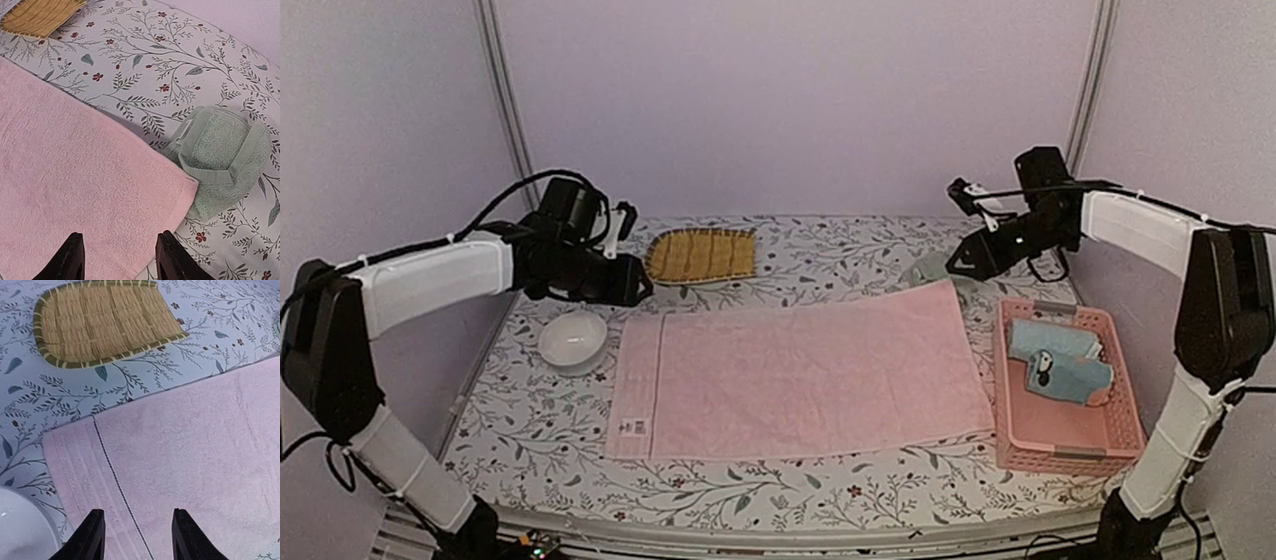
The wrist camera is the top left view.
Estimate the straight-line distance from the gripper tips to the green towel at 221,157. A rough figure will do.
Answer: 157 mm, roughly.
